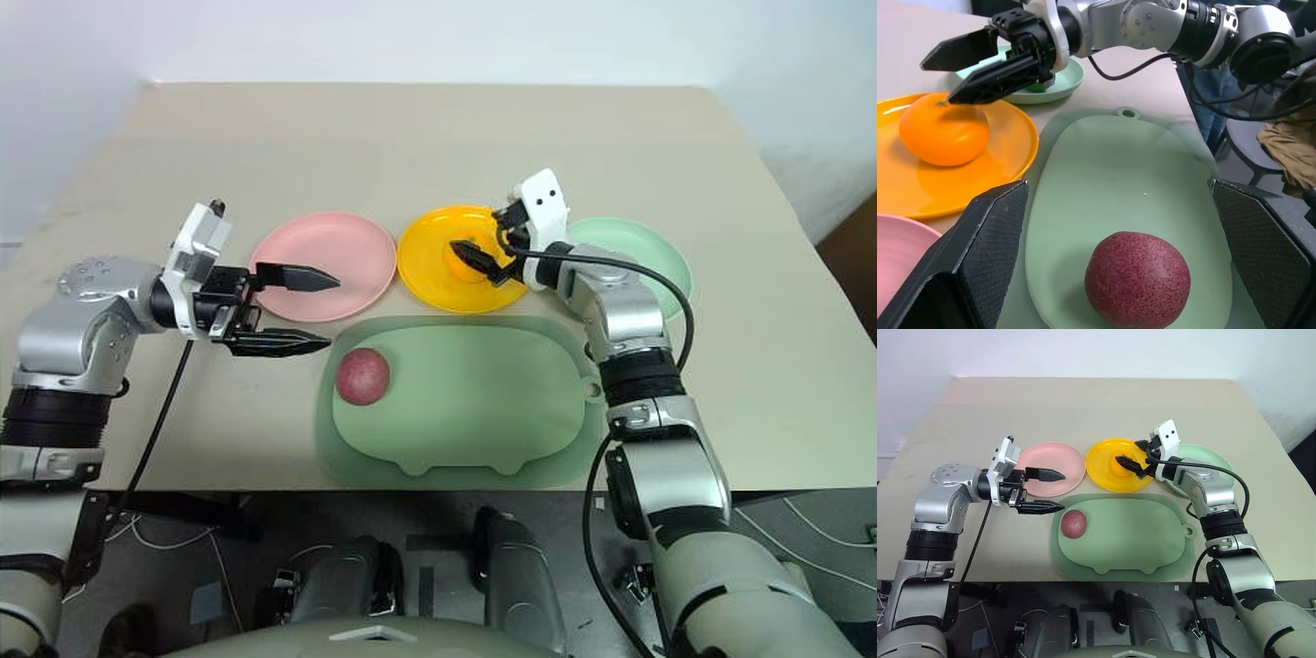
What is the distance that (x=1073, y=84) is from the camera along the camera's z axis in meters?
0.429

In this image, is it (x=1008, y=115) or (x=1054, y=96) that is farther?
(x=1054, y=96)

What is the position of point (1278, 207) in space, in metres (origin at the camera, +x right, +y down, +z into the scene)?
(0.049, 0.011, 0.072)

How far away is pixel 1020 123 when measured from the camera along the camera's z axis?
12.34 inches

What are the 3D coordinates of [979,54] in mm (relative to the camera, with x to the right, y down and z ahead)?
(-118, -114, 274)

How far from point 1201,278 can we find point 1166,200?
0.269 feet

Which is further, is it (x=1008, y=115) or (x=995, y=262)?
(x=1008, y=115)

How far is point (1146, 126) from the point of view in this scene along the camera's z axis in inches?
14.69

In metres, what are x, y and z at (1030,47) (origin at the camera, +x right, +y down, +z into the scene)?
(-0.058, -0.106, 0.240)

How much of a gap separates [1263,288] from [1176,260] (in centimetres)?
9.1

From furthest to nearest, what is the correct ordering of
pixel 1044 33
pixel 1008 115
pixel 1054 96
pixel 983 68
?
pixel 1054 96 > pixel 1008 115 > pixel 1044 33 > pixel 983 68

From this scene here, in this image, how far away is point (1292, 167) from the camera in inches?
35.49

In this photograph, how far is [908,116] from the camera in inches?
9.20

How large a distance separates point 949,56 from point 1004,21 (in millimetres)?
65

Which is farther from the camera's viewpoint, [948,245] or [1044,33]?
[1044,33]

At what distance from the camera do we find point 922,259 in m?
0.060

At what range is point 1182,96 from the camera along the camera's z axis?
47.7 centimetres

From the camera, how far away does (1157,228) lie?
243mm

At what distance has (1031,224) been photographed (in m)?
0.227

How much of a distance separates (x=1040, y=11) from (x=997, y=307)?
0.794 feet

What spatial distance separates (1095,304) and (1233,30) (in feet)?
0.902

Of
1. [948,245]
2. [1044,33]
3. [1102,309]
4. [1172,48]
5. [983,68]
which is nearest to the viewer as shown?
[948,245]

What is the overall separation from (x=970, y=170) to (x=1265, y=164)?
0.954 m
